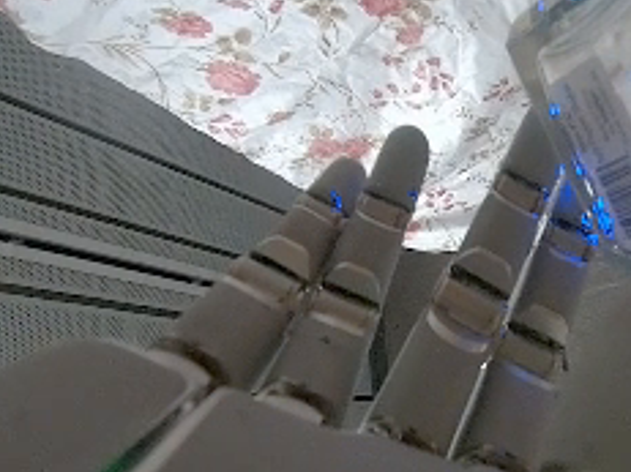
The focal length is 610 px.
Between the spot at 9,306 and the spot at 88,85, the one lying at greater depth is the spot at 88,85.
The distance of the spot at 88,85 from the spot at 176,178 is about 0.31 m.
The nearer to the camera, of the spot at 435,36 and the spot at 203,205, is the spot at 435,36.
